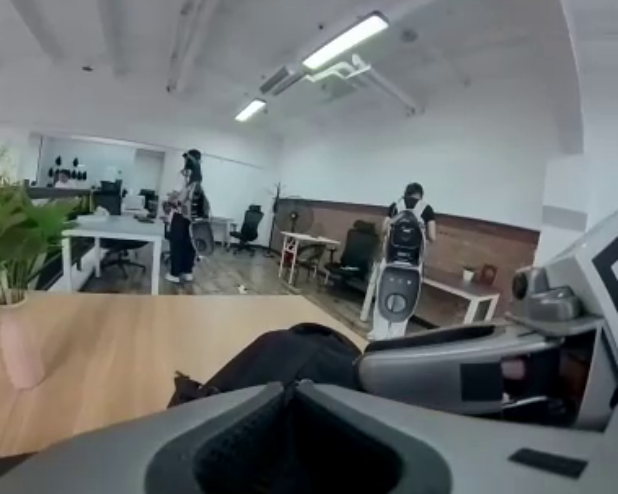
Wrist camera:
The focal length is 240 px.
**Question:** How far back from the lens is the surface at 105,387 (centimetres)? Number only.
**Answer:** 24.9

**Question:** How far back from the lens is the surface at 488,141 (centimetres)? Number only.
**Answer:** 234.5

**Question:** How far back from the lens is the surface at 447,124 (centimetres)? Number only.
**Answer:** 272.6

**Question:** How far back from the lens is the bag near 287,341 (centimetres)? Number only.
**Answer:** 16.9

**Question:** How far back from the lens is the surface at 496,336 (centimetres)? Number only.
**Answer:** 10.7

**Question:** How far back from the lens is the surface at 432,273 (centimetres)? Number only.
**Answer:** 256.5

